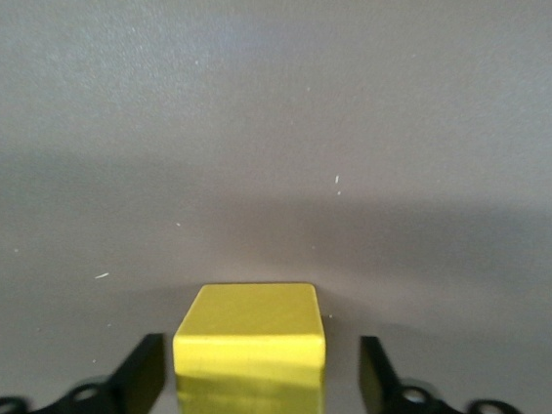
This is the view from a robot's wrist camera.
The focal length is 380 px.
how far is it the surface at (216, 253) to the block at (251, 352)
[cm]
Approximately 5.3 centimeters

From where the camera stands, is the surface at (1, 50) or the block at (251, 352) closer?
The block at (251, 352)

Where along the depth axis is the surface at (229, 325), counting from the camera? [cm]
Approximately 13.1 centimeters

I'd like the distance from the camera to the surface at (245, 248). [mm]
Approximately 164 millimeters

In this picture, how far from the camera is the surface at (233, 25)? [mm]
Approximately 150 millimeters

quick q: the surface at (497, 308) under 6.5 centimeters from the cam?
No

